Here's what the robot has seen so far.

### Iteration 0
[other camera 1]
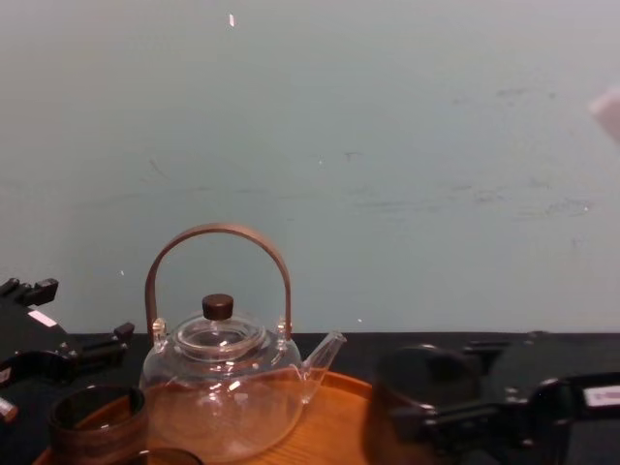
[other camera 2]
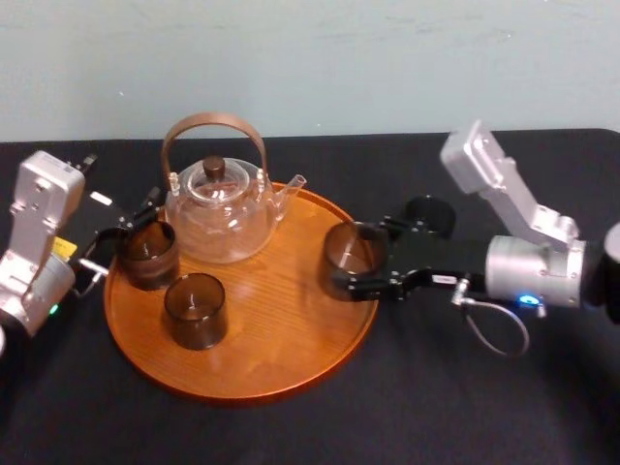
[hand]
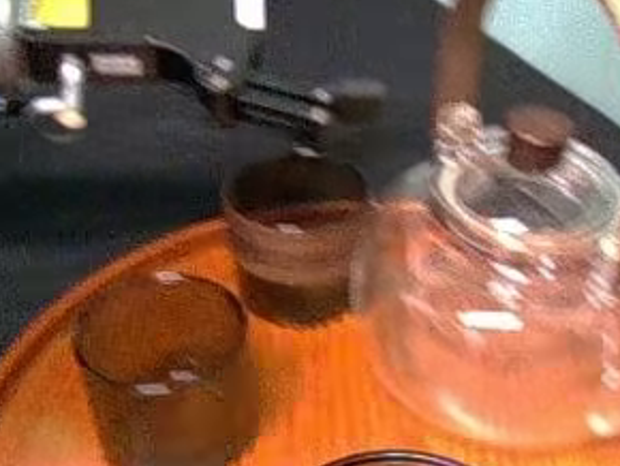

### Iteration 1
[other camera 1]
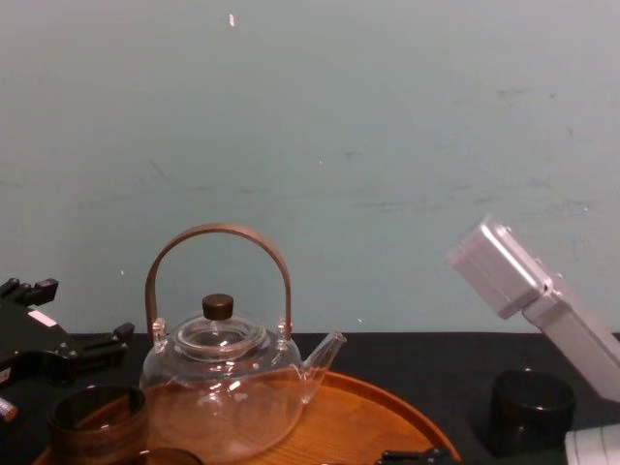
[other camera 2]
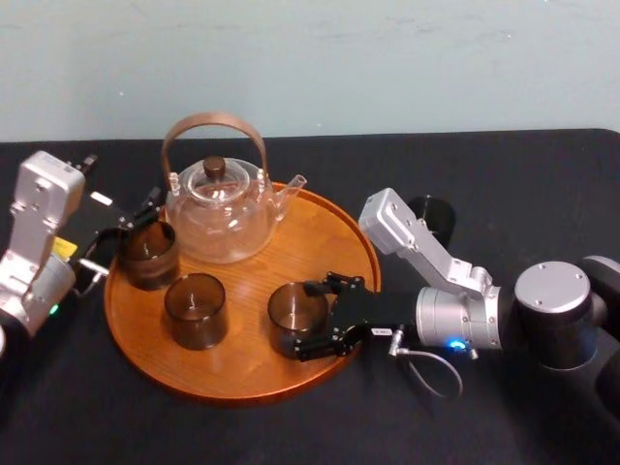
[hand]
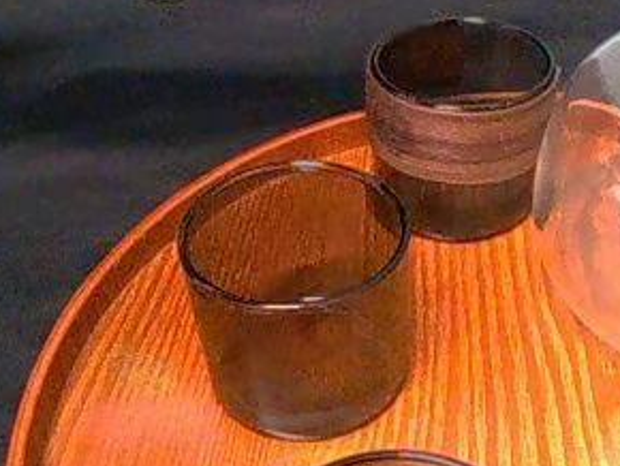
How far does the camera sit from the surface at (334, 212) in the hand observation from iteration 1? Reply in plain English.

Maybe 27.7 centimeters.

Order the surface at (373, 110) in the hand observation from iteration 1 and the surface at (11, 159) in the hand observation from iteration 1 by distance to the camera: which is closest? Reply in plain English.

The surface at (373, 110) in the hand observation from iteration 1 is closer.

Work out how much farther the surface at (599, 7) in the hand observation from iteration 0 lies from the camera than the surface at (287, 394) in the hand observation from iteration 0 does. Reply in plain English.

by 21.0 centimeters

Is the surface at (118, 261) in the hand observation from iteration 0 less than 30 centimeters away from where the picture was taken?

no

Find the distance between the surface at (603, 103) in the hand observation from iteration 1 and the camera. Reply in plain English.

I'd estimate 26.0 centimeters.

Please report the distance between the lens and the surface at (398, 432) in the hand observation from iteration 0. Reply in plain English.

Roughly 35.3 centimeters from the viewpoint.

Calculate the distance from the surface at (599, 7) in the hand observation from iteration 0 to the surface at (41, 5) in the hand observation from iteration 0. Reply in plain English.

About 38.1 centimeters.

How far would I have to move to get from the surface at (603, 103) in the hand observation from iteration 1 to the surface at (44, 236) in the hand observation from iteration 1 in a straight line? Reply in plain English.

Close to 22.4 centimeters.

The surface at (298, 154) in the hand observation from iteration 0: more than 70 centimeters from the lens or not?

no

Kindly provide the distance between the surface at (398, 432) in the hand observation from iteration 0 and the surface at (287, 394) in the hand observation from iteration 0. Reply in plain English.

Straight line: 5.4 centimeters.

